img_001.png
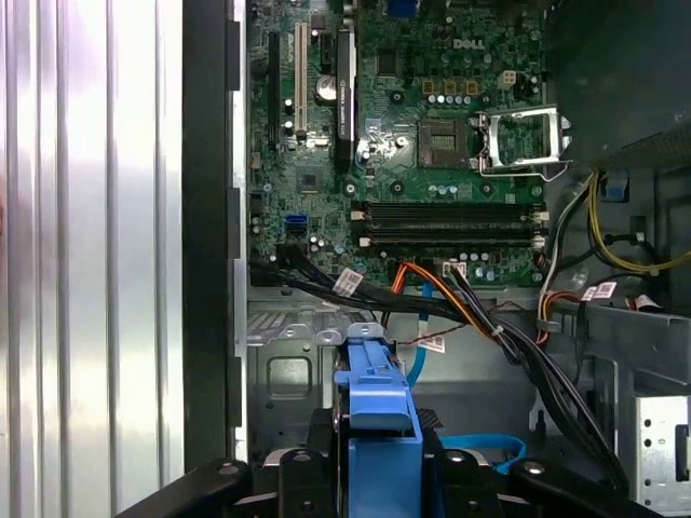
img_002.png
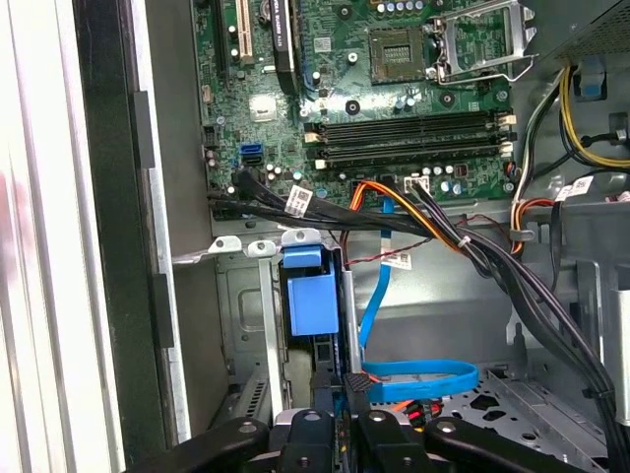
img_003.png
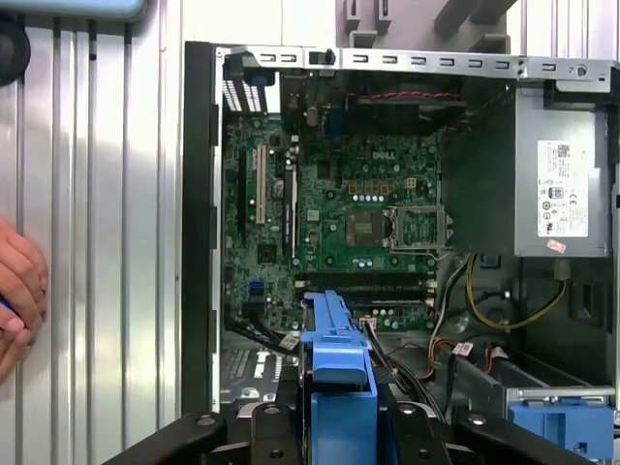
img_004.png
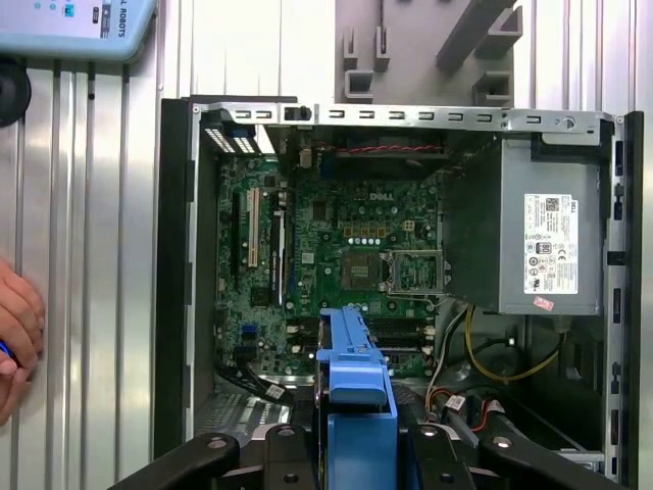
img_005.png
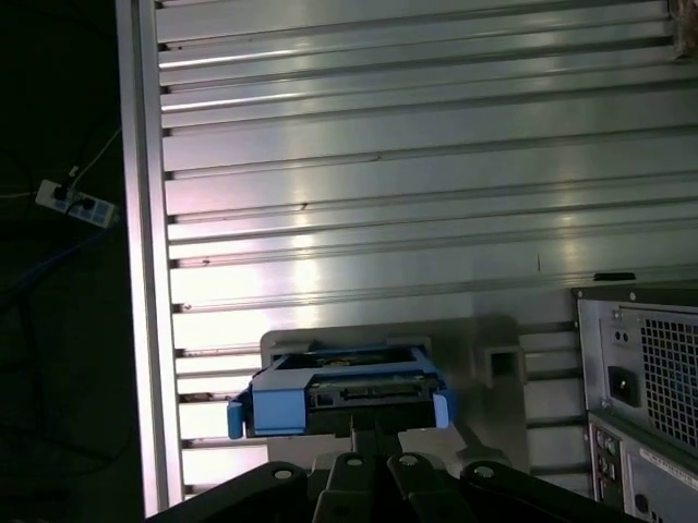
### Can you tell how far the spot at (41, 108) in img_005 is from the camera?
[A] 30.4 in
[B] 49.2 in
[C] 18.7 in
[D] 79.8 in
[B]

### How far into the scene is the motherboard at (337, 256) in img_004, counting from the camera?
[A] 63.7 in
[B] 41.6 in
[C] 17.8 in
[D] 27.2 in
[C]

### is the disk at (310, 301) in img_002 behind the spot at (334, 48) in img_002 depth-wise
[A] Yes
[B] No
[B]

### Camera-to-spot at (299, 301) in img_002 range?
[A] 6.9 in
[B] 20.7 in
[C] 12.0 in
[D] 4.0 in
[A]

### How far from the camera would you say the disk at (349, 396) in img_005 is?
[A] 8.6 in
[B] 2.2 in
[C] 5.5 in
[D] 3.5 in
[A]

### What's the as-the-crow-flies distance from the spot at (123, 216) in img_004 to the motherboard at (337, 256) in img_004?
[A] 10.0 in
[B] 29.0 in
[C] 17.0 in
[A]

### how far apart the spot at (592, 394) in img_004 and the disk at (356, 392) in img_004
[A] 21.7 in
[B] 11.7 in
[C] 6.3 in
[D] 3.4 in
[B]

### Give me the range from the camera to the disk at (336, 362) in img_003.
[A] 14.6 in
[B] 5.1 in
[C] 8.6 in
[B]

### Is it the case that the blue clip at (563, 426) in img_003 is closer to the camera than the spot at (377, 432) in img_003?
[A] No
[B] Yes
[A]

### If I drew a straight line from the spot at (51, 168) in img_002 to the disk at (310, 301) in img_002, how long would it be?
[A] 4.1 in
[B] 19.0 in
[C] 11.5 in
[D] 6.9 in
[C]

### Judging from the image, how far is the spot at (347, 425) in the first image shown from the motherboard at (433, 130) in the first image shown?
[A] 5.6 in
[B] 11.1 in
[B]

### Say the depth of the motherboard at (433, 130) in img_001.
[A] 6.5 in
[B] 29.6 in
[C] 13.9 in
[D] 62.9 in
[C]

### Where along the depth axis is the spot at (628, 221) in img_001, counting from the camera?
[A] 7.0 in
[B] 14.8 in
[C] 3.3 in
[B]

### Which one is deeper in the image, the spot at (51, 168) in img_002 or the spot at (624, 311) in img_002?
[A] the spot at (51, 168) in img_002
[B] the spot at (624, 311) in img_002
[A]

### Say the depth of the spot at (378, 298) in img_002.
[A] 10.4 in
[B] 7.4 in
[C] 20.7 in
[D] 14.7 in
[A]

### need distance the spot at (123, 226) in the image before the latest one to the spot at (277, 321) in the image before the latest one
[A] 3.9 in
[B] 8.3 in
[B]

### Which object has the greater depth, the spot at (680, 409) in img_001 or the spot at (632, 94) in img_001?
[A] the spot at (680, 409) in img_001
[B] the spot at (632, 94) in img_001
[B]

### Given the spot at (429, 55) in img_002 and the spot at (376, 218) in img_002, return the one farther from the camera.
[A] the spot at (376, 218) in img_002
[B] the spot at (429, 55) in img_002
[B]

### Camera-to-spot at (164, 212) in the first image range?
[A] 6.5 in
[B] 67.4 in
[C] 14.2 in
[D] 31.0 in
[C]

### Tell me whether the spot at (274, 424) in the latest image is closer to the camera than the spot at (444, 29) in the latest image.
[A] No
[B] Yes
[B]

